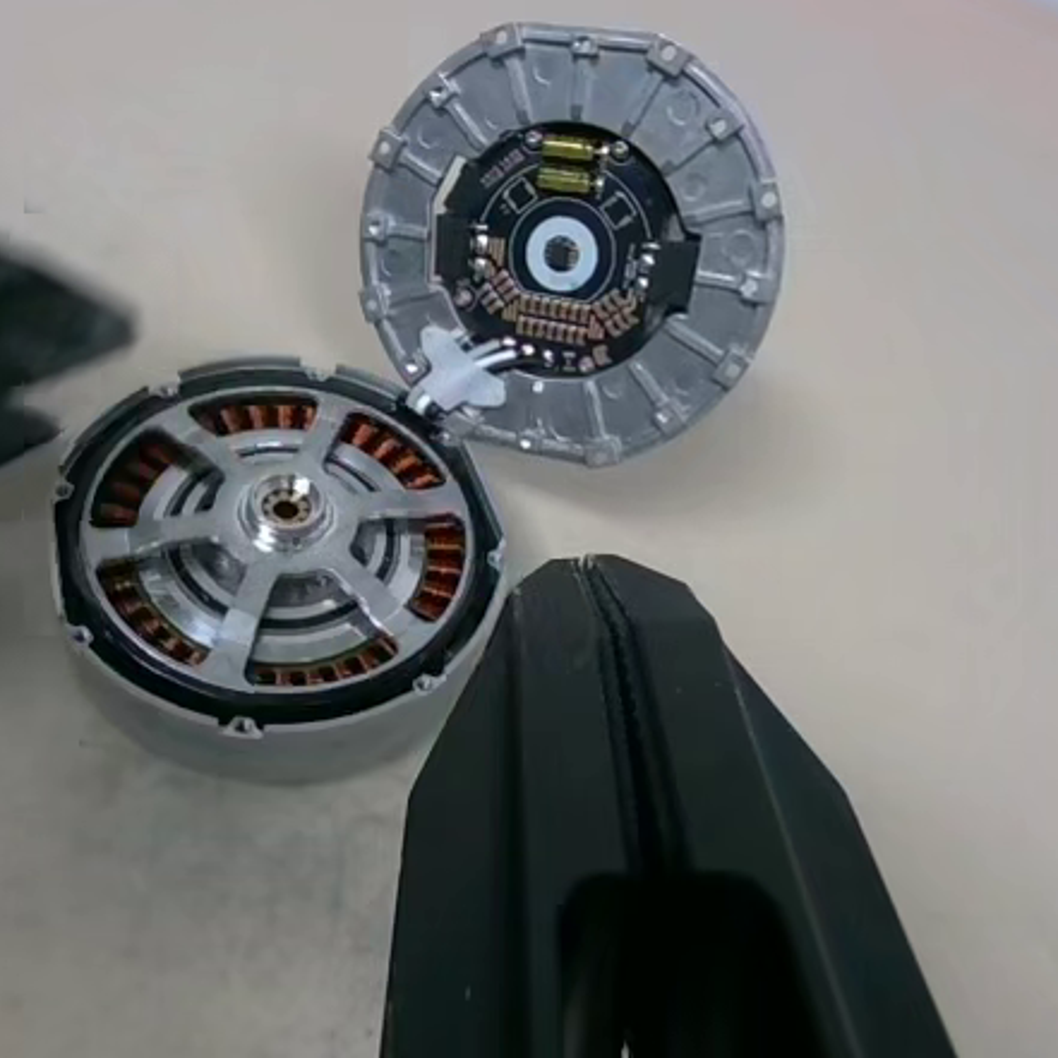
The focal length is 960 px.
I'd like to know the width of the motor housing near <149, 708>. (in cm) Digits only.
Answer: 8.8
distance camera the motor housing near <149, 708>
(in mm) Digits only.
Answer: 174
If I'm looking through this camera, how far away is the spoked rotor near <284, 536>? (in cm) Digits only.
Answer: 19.3
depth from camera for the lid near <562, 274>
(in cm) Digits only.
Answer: 20.5
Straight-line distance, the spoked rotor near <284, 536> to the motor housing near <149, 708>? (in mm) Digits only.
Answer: 42
